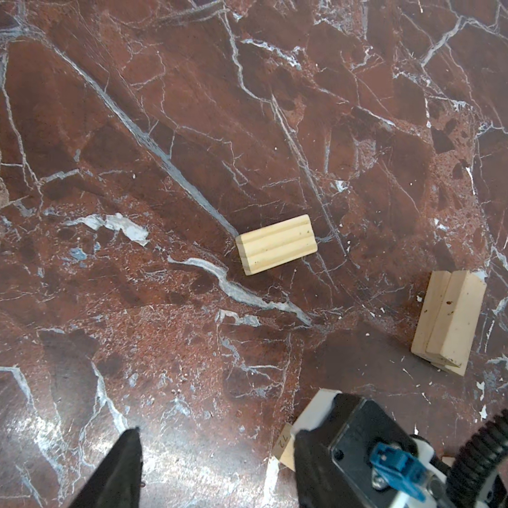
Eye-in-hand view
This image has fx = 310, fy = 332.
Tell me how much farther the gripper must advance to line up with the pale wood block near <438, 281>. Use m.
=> Roughly 0.186 metres.
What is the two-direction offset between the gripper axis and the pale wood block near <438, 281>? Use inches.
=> Move the gripper 7.9 inches to the right and 1.8 inches down.
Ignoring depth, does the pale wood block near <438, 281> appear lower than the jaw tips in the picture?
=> No.
